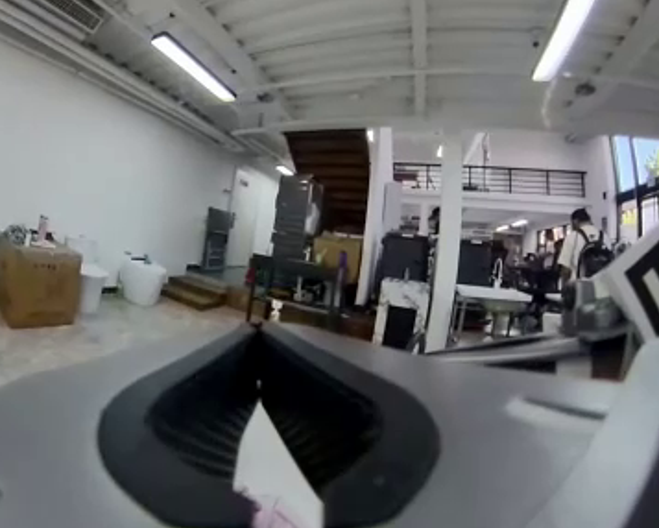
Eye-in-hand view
(1) What's the z-distance of the surface at [347, 37] from the camera? Give it in meters.
Solution: 1.92
(2) What's the z-distance of the surface at [429, 6] from the camera? Give it in meters.
Solution: 1.50
(3) What's the z-distance of the surface at [96, 314] from the camera? Give it in meters.
Solution: 2.16
